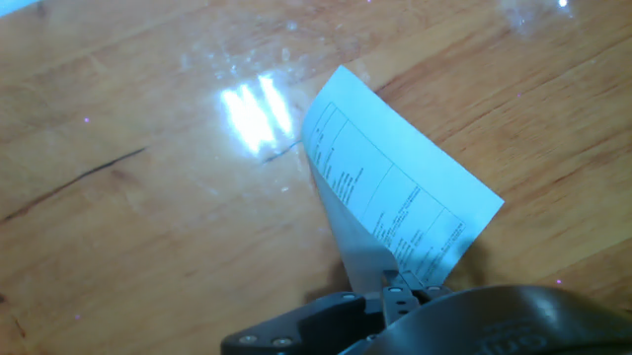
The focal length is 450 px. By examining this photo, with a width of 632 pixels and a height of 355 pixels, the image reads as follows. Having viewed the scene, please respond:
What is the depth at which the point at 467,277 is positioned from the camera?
0.446 metres

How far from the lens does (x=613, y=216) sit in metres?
0.453

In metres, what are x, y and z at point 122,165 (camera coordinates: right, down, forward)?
(-0.189, -0.013, 0.425)

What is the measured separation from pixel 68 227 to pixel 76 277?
1.89 inches

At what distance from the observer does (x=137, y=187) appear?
1.396 feet

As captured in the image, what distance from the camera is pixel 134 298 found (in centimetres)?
42.6

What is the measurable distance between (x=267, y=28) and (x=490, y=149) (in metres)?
0.249

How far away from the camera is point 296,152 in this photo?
1.419 feet

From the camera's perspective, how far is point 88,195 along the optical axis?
1.387 ft

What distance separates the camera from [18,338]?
42.0 centimetres

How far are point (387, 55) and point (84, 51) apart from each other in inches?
11.33

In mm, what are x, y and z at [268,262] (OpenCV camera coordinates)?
(-53, 81, 434)

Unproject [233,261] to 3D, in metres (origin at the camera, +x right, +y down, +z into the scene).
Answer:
(-0.086, 0.080, 0.432)

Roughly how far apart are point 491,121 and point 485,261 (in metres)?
0.140

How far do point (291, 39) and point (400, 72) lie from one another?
4.35 inches

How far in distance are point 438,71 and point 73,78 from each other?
0.349m

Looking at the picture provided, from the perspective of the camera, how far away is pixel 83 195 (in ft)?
1.386

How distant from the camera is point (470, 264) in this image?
1.461 ft

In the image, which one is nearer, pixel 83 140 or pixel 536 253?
pixel 83 140

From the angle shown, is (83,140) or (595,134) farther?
(595,134)
